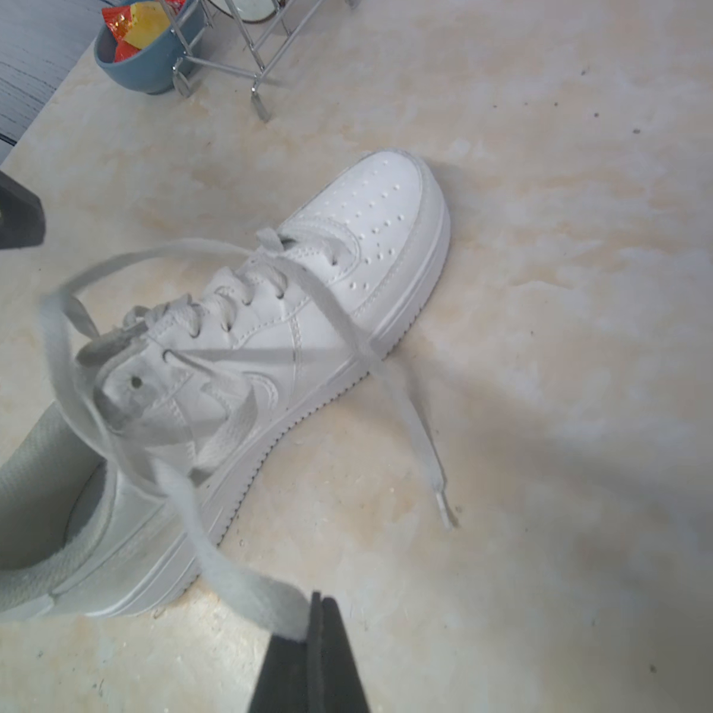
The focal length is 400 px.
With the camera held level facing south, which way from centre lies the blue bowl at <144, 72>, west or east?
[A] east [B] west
[A]
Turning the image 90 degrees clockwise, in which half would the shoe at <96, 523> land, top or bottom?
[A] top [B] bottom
[A]
